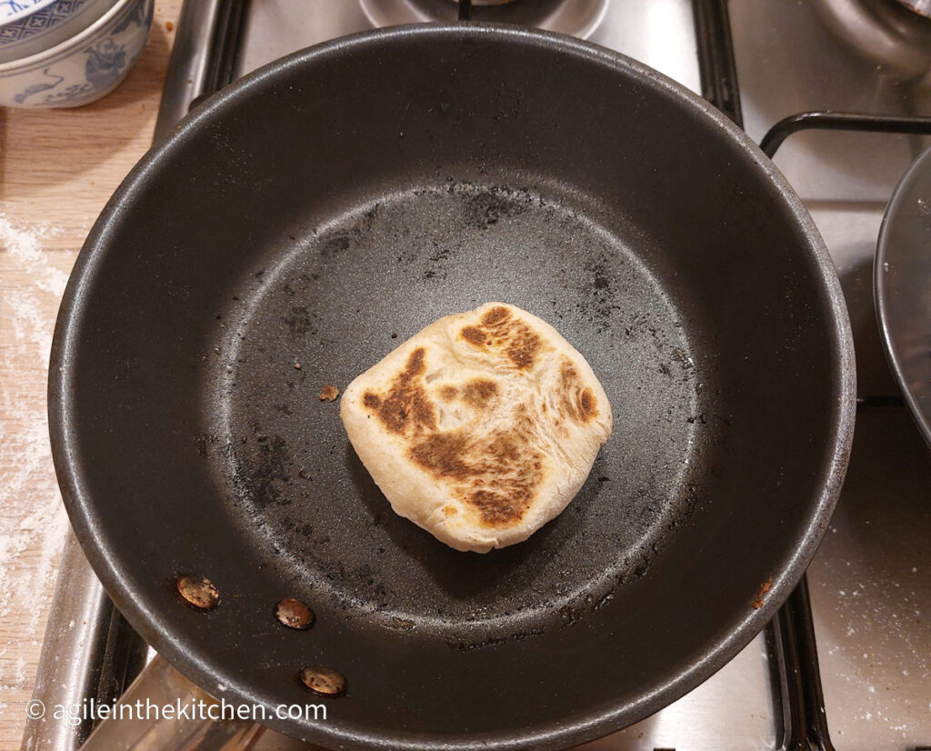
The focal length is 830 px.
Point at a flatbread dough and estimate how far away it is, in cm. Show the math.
Pixel: (479, 425)
Edge pixels: (353, 445), (610, 405)
Size in pixels = √((610 - 353)² + (445 - 405)²) = 260 px
Actual size ≈ 9.0 cm
Depth = focal length · actual size / size in pixels = 830 · 9.0 / 260 = 28.7 cm
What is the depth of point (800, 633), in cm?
27.9
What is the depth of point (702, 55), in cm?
36.2
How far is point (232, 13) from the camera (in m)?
0.360
